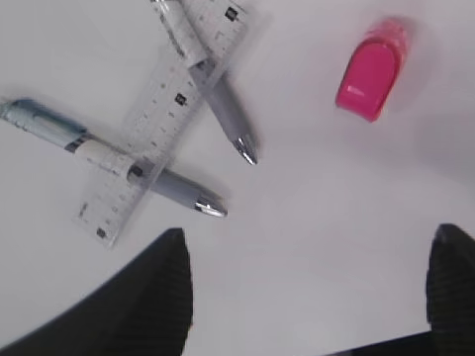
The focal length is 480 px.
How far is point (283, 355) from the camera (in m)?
0.287
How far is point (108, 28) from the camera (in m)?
0.244
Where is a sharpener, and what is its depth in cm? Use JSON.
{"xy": [370, 81], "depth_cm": 18.2}
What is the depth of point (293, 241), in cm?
25.8
